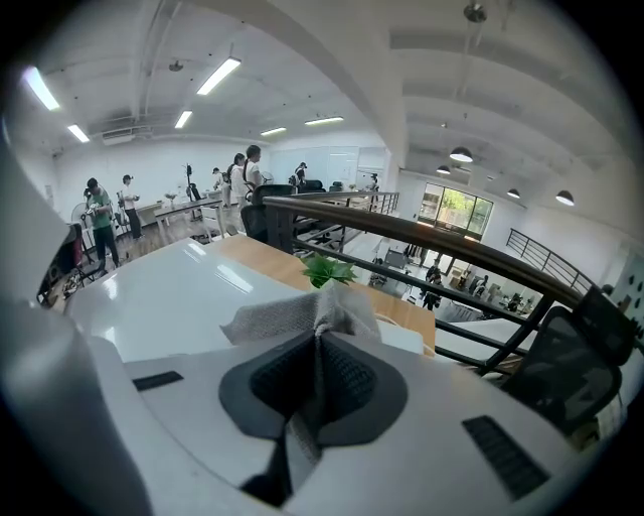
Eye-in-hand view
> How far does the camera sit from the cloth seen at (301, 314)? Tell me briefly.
I'd estimate 0.4 ft.
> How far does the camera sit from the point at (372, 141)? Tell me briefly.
I'd estimate 12.7 ft.
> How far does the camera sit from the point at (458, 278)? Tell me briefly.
I'd estimate 18.3 ft.
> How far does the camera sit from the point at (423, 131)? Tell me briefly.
I'd estimate 11.3 ft.
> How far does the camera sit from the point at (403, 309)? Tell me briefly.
I'd estimate 1.6 ft.
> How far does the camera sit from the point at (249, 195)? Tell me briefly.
I'd estimate 5.6 ft.
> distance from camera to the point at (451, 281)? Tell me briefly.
Maybe 19.0 ft.
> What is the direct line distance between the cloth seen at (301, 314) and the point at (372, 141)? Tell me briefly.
Looks like 17.7 ft.
